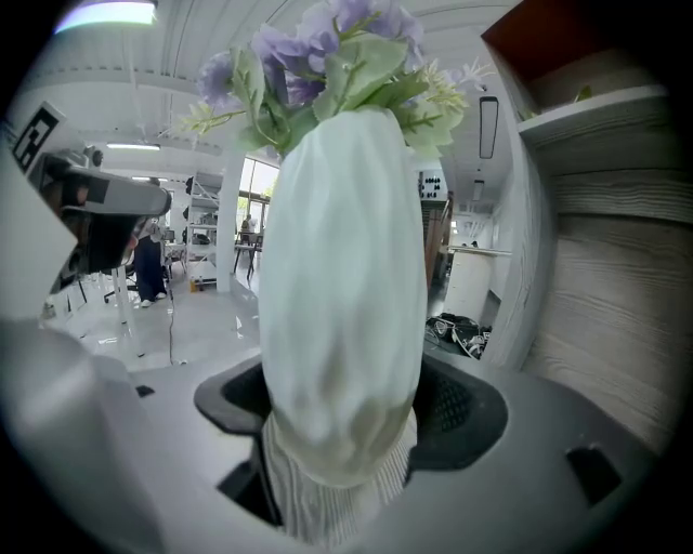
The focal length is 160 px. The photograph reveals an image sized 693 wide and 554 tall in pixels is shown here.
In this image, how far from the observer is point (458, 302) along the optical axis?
1.248 m

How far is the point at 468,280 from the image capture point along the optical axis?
3.912 ft

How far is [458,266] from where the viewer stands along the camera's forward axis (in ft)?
4.127

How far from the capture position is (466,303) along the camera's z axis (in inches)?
47.43

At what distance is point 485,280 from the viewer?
1.124m
